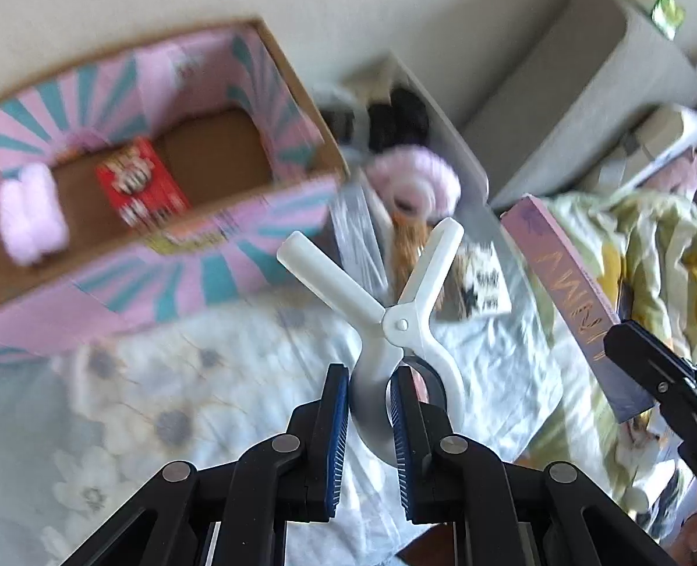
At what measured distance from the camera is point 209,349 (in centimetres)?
24.6

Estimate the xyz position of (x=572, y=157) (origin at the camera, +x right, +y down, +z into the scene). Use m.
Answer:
(0.417, -0.241, 0.547)

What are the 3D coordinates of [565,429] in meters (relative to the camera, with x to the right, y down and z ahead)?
(0.364, 0.247, 0.486)

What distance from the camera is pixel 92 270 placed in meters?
0.153

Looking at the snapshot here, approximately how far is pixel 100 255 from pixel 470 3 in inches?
17.16

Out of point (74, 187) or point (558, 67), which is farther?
point (558, 67)

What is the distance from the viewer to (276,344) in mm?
261

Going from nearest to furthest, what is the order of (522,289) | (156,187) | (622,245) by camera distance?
1. (156,187)
2. (522,289)
3. (622,245)

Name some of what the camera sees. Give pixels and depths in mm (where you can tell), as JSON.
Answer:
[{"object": "clear plastic case", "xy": [358, 238]}, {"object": "brown plush toy", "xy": [411, 238], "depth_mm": 289}, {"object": "red packet", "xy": [140, 188], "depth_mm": 223}, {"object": "open pink-and-teal cardboard box", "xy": [96, 255], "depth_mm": 148}, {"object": "large white plastic clip", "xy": [399, 325], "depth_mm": 125}]

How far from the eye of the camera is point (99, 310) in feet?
0.615

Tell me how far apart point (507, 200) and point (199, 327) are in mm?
563

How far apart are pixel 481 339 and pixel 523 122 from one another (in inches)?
14.56

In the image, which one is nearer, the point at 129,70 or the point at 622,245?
the point at 129,70

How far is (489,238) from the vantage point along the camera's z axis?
0.343 m

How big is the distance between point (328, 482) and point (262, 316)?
0.683 feet

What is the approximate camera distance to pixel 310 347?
0.871 ft

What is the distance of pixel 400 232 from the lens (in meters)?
0.294

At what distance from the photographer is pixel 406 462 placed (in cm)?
7.5
